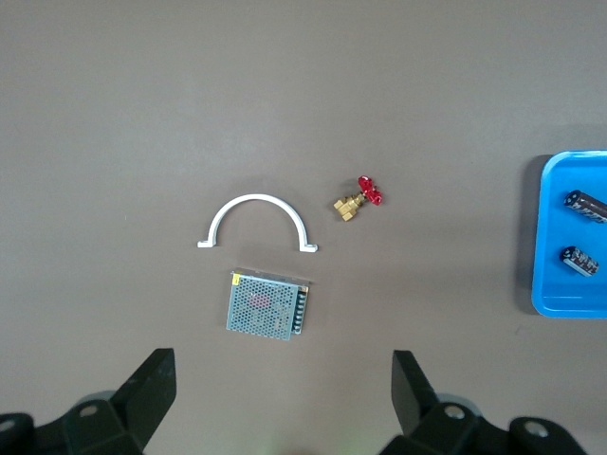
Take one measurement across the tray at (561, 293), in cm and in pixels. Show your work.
Actual span ≈ 26.1 cm
Opposite edges: (569, 152), (569, 317)
Span in pixels = 317 - 152 = 165 px
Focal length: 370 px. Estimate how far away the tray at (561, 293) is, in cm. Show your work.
Distance from the camera = focal length * actual span / span in pixels = 370 * 26.1 / 165 = 58.5 cm
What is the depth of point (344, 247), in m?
0.622
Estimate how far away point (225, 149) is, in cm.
61.1
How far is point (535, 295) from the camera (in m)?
0.583
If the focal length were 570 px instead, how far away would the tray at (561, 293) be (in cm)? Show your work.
Distance from the camera = focal length * actual span / span in pixels = 570 * 26.1 / 165 = 90.2 cm
